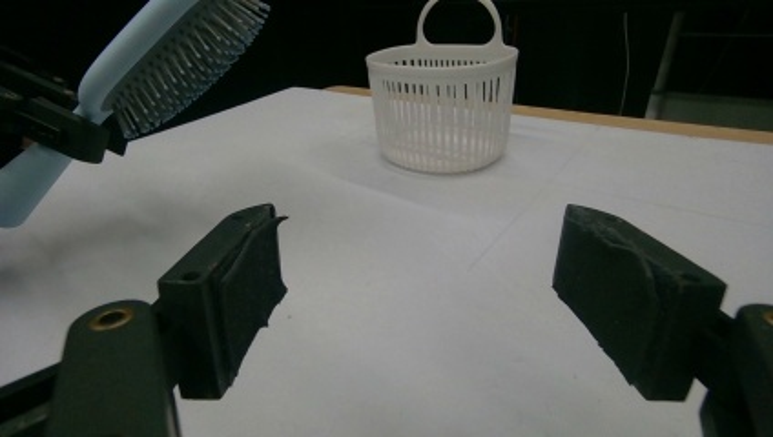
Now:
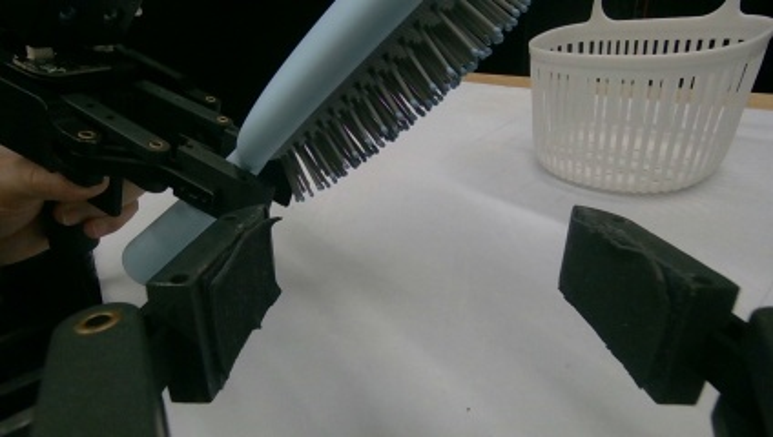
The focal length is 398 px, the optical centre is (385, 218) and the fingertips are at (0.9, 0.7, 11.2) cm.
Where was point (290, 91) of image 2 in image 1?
[114, 55]
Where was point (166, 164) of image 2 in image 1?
[19, 109]
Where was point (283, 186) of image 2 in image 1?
[116, 132]
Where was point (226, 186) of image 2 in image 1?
[70, 127]
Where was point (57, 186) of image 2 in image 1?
out of view
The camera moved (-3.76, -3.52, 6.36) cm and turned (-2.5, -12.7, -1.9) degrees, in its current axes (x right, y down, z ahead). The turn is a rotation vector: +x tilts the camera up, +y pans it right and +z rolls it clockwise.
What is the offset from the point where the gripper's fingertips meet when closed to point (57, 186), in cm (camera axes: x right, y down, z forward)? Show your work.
Same point in image 1: out of view, so can't triangulate
Depth by eye ≈ 16.0 cm
Right of the camera ≈ -13.4 cm
Down from the camera ≈ -1.3 cm
From the fingertips = (right, down, depth) - fingertips = (-13.4, -1.3, 16.0) - (0.9, 0.7, 11.2) = (-14.3, -2.0, 4.8) cm
Between the fingers? no
